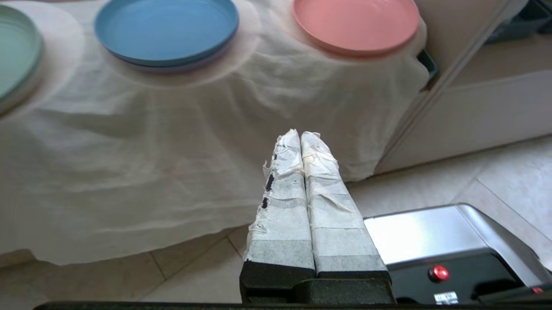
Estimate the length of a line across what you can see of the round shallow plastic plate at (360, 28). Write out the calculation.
Physical span ≈ 17.3 cm
Edge pixels: (302, 28), (417, 28)
Span in the image = 417 - 302 = 115 px
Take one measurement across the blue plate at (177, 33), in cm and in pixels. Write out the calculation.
Physical span ≈ 18.4 cm
Edge pixels: (96, 33), (235, 33)
Span in the image = 235 - 96 = 139 px
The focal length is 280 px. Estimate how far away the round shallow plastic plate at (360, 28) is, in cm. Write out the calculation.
Distance from the camera = focal length * physical span / span in the image = 280 * 17.3 / 115 = 42.1 cm
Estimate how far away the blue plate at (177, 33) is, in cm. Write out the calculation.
Distance from the camera = focal length * physical span / span in the image = 280 * 18.4 / 139 = 37.1 cm
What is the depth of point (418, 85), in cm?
45.8
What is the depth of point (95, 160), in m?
0.374
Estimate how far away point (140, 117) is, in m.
0.372
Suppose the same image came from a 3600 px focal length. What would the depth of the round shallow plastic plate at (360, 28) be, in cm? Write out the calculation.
Distance from the camera = focal length * physical span / span in the image = 3600 * 17.3 / 115 = 541.6 cm
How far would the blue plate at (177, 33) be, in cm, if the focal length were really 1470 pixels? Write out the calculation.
Distance from the camera = focal length * physical span / span in the image = 1470 * 18.4 / 139 = 194.6 cm
